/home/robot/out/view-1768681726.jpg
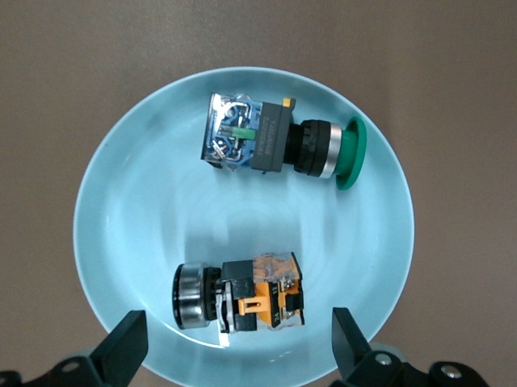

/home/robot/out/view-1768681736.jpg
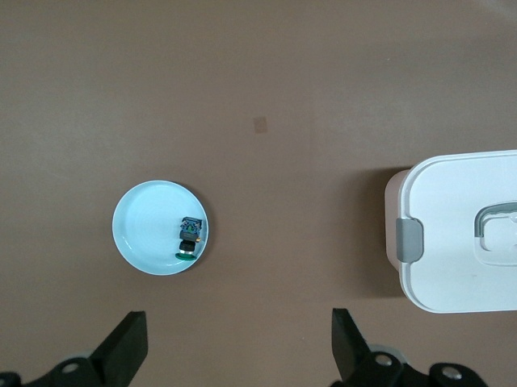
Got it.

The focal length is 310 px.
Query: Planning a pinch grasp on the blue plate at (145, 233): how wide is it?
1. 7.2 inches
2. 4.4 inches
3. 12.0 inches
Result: 1
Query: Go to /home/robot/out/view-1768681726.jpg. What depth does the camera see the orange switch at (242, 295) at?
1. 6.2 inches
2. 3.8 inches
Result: 1
